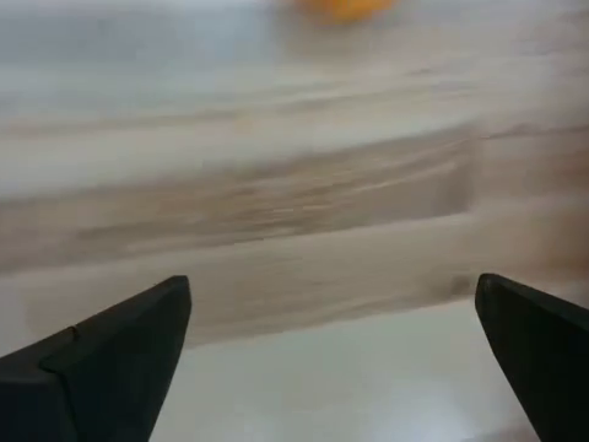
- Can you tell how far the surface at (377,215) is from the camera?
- About 6.7 in.
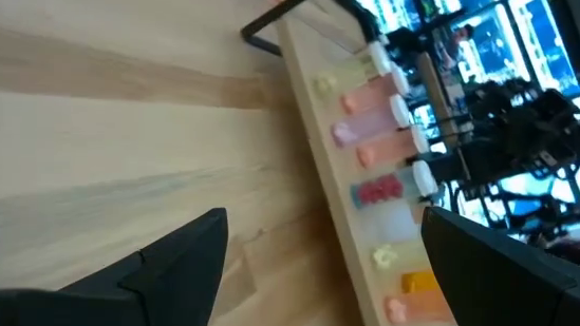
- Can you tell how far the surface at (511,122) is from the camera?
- About 19.7 in.
